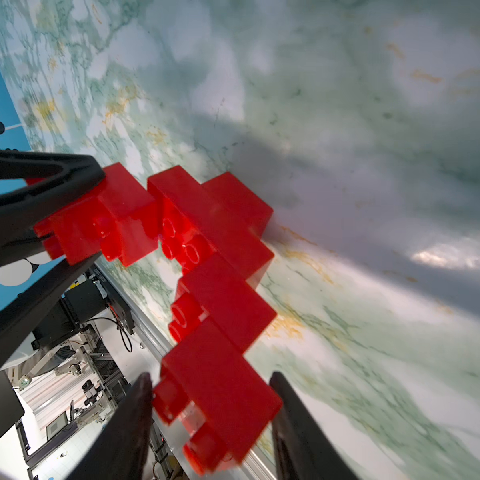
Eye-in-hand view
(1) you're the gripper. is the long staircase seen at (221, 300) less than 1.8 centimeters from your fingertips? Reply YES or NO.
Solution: NO.
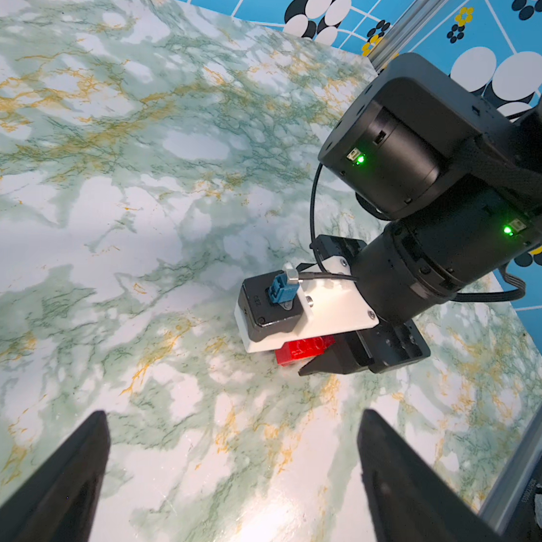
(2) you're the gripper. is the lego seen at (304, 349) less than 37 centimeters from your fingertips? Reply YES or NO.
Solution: YES.
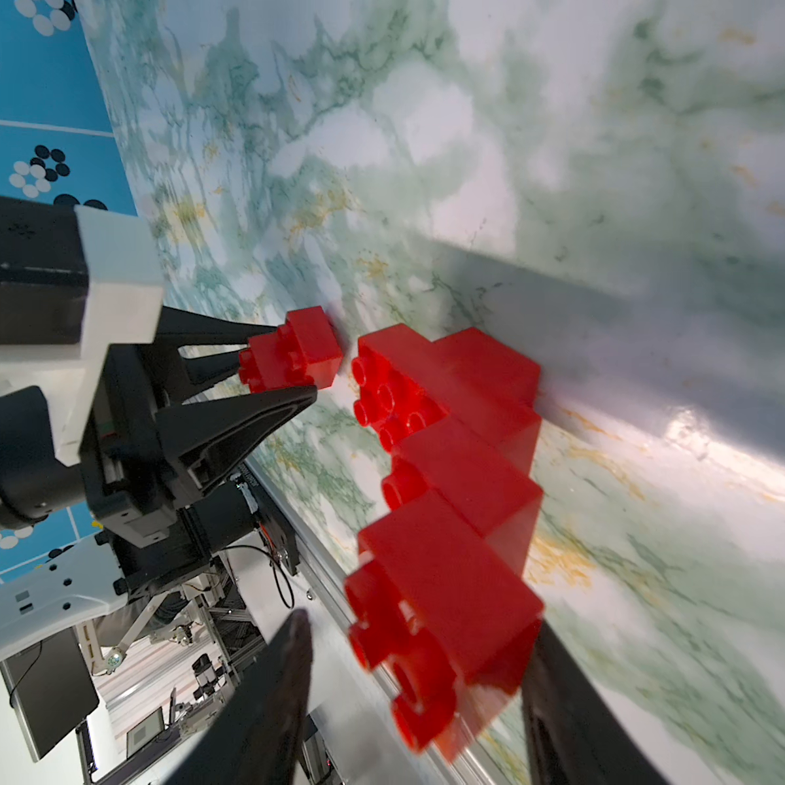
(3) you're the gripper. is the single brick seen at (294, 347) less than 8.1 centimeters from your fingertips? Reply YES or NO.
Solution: NO.
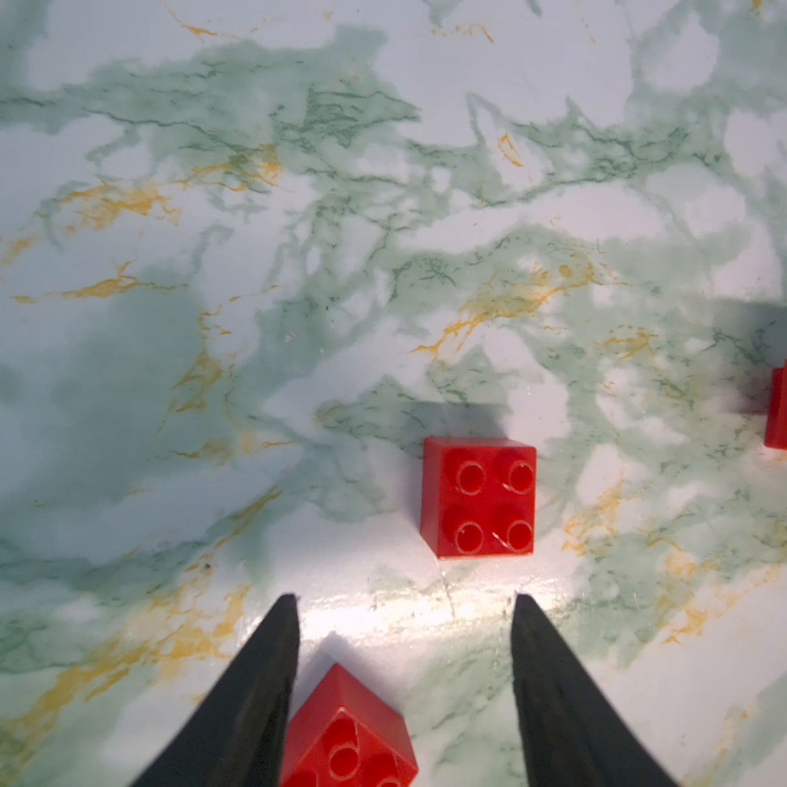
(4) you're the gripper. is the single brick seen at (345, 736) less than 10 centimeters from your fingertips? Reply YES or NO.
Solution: YES.
